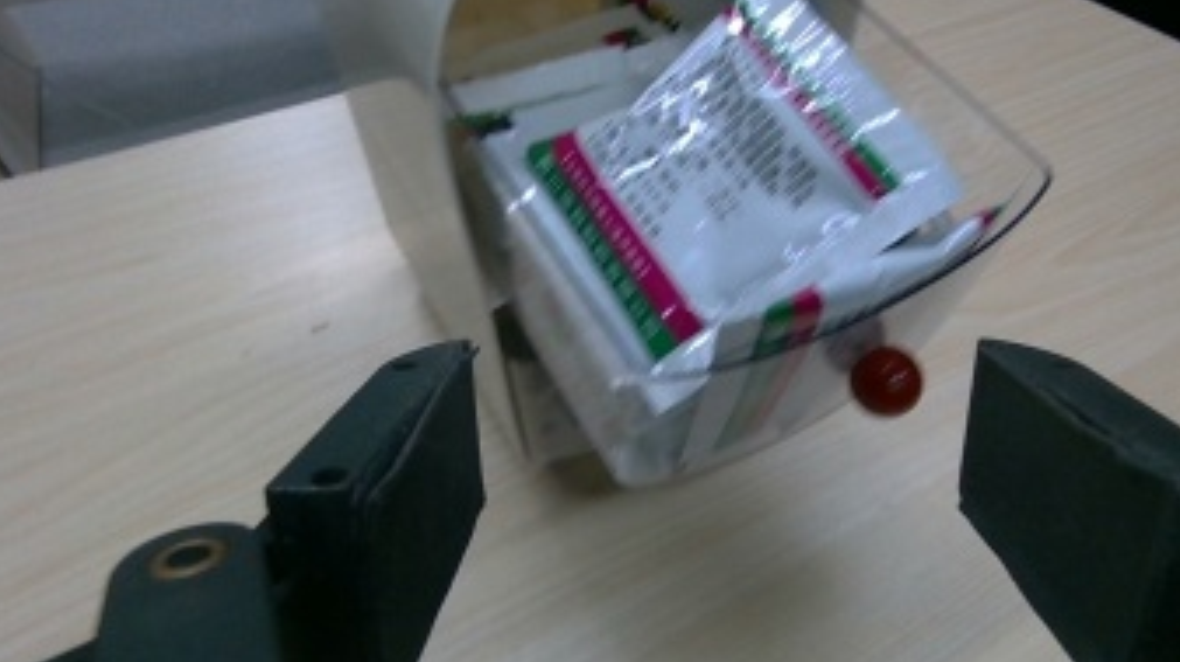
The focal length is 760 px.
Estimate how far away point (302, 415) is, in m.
0.319
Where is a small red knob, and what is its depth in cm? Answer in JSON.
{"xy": [887, 376], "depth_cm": 17.6}
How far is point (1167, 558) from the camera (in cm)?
6.8
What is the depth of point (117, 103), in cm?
160.7
